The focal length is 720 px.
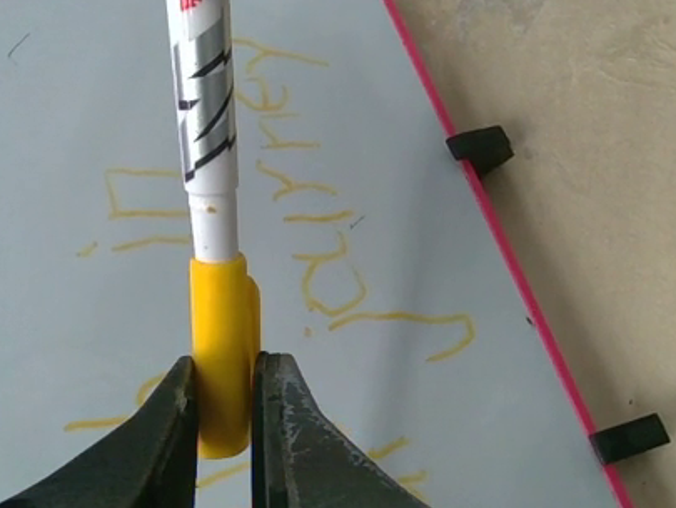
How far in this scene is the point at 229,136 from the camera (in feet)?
0.40

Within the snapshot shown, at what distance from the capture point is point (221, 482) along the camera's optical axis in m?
0.28

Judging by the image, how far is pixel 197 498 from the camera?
0.10 meters

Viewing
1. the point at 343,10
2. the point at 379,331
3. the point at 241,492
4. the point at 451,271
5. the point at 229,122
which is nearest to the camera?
the point at 229,122

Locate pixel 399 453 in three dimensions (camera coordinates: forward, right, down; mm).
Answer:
(295, 24, 81)

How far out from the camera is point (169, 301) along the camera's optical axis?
12.13 inches

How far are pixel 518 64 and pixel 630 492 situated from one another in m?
0.22

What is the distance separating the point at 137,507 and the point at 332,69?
0.34m

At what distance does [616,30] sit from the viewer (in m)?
0.36

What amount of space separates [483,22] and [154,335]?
0.26m

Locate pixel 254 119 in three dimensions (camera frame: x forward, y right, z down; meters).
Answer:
(0.366, -0.044, -0.069)

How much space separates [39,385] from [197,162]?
197mm

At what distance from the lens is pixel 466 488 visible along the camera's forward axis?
29.4 cm

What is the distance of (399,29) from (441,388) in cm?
21.4

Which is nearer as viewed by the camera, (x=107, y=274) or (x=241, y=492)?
(x=241, y=492)

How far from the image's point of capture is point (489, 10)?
41.2 centimetres

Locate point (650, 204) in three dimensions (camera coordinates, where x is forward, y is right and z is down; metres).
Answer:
(0.343, 0.143, -0.023)

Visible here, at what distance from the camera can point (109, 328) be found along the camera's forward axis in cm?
29.7

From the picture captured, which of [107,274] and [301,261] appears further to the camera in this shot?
[301,261]

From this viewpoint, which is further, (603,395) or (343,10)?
(343,10)

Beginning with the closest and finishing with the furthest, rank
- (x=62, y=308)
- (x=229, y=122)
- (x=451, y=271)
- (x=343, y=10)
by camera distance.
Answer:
1. (x=229, y=122)
2. (x=62, y=308)
3. (x=451, y=271)
4. (x=343, y=10)

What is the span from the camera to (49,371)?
0.928 ft

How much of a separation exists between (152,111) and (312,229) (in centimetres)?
10.3
